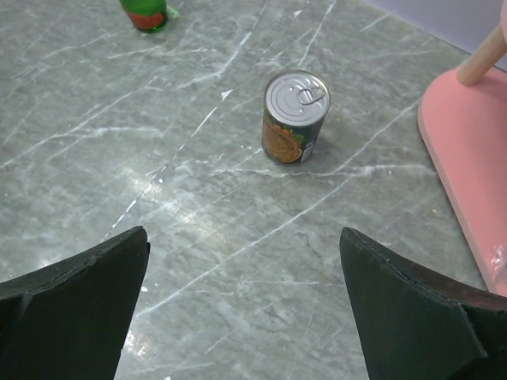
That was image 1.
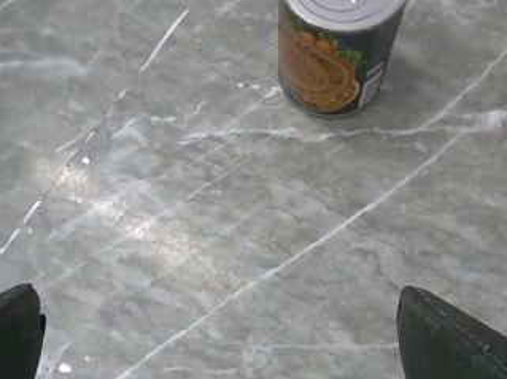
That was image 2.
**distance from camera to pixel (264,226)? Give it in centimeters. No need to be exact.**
Around 42 cm

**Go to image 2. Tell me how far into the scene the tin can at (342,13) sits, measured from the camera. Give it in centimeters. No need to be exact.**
Around 34 cm

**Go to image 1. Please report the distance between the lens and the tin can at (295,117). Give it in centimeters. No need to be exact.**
Around 37 cm

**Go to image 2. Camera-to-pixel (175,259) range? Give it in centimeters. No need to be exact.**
Around 41 cm

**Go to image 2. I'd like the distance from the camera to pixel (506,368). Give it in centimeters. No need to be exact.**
Around 9 cm

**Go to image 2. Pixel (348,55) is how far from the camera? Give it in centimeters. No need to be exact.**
Around 36 cm

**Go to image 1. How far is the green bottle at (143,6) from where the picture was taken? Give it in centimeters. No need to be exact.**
Around 49 cm

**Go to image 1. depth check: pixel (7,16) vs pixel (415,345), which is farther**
Pixel (7,16)

